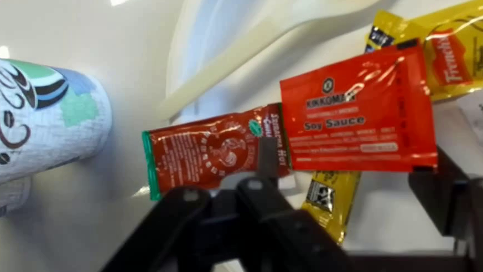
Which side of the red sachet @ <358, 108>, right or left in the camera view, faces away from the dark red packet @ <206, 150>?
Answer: right
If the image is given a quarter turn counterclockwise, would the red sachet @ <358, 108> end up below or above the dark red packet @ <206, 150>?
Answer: above
